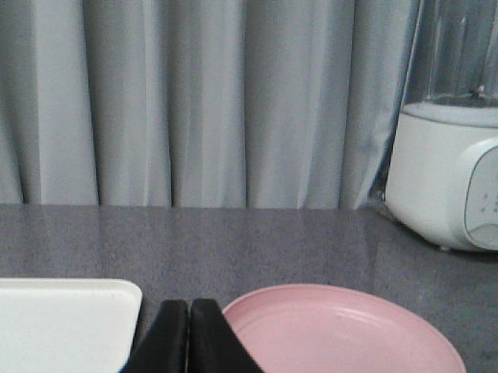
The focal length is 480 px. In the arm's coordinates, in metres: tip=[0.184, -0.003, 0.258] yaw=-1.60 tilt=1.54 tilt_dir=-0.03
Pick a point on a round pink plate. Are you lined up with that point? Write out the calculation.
Round pink plate: pixel (356, 360)
Where the gripper would land if it went straight down: below the picture
Gap right in the picture ≈ 0.142 m
Gap up in the picture ≈ 0.229 m
Picture right, in the arm's axes = (cos(yaw), sin(yaw)) = (cos(-1.60), sin(-1.60)) = (-0.029, -1.000)
Picture up, in the arm's axes = (-sin(yaw), cos(yaw)) = (1.000, -0.029)
Move = gap right × picture right + gap up × picture up = 0.142 × (-0.029, -1.000) + 0.229 × (1.000, -0.029) = (0.225, -0.149) m
Target = tip + move = (0.184, -0.003) + (0.225, -0.149) = (0.409, -0.152) m
Distance to move = √(0.225² + (-0.149)²) = 0.270 m
Lined up (within 0.02 m)? 0.270 ≥ 0.02, so no
